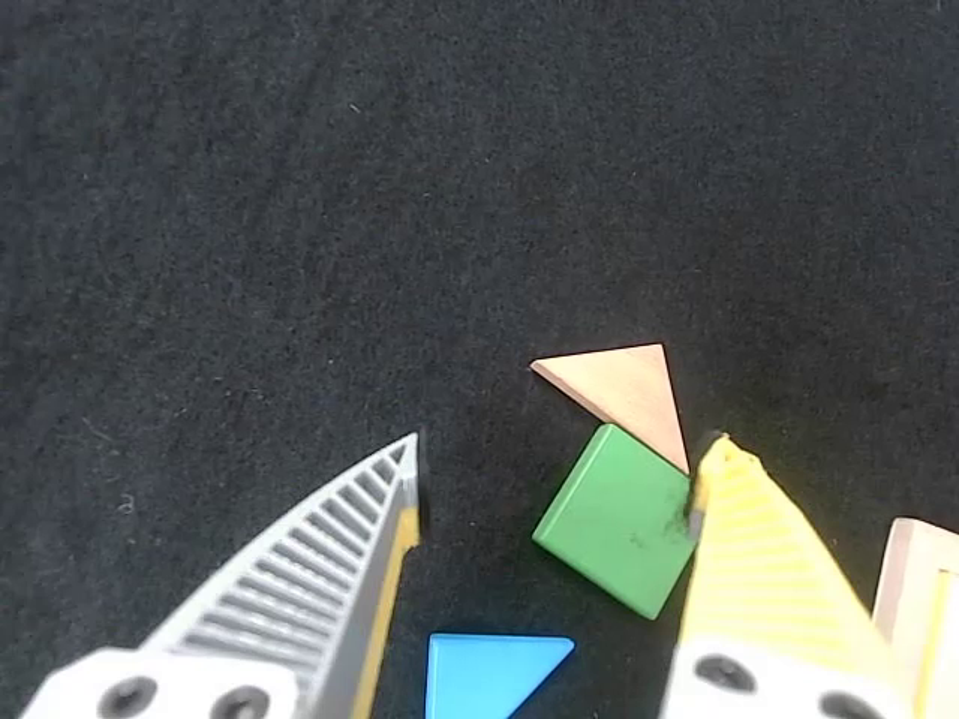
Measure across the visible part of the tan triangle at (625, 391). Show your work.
True span ≈ 2.5 cm
Opposite edges: (607, 422), (655, 344)
Span in pixels = √((655 - 607)² + (422 - 344)²) = 92 px
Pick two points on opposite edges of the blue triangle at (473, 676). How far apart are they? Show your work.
True span ≈ 2.9 cm
Opposite edges: (426, 676), (549, 676)
Span in pixels = 549 - 426 = 123 px
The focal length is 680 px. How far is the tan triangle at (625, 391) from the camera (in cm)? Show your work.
Depth = focal length · true span / span in pixels = 680 · 2.5 / 92 = 18.5 cm
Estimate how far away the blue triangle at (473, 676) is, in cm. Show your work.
Depth = focal length · true span / span in pixels = 680 · 2.9 / 123 = 16.0 cm
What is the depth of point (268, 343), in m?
0.17
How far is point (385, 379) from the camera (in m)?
0.17
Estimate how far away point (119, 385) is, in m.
0.16
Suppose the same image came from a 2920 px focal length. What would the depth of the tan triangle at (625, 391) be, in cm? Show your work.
Depth = focal length · true span / span in pixels = 2920 · 2.5 / 92 = 79.3 cm
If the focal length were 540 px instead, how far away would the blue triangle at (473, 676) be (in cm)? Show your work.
Depth = focal length · true span / span in pixels = 540 · 2.9 / 123 = 12.7 cm
